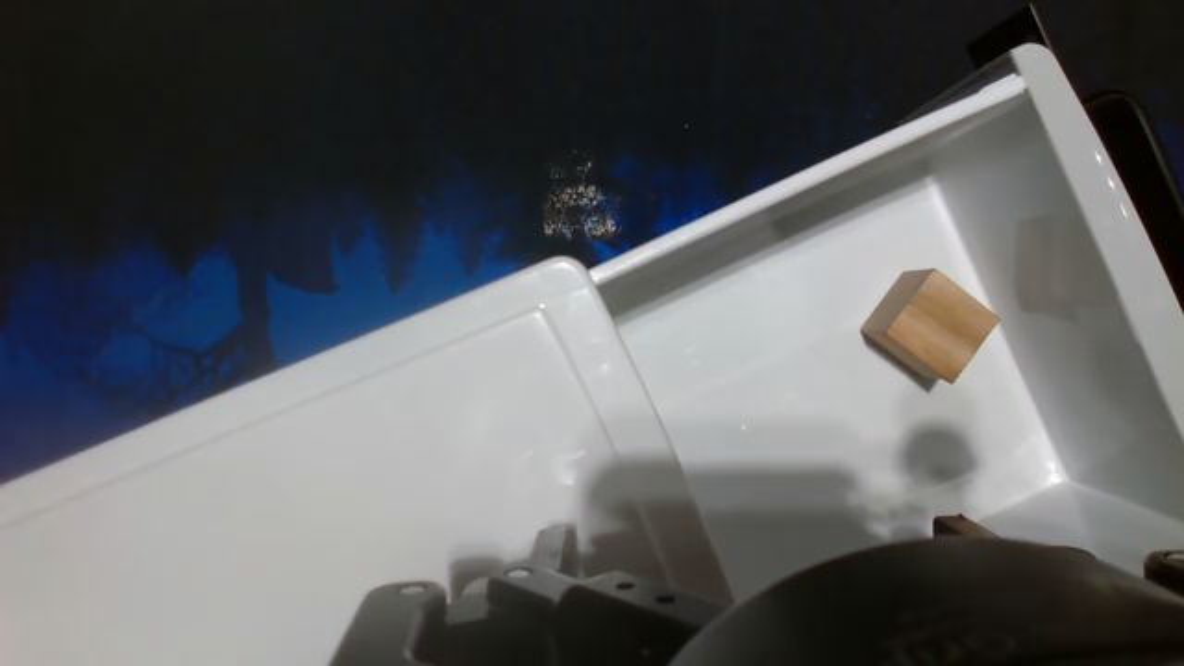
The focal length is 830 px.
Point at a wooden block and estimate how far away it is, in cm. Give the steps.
Location: (931, 324)
Edge pixels: (888, 292), (972, 355)
Size in pixels = √((972 − 888)² + (355 − 292)²) = 105 px
Real size ≈ 3.8 cm
Depth = focal length × real size / size in pixels = 830 × 3.8 / 105 = 30.0 cm
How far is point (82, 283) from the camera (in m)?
0.43
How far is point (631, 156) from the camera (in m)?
0.43
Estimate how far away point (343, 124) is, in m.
0.43
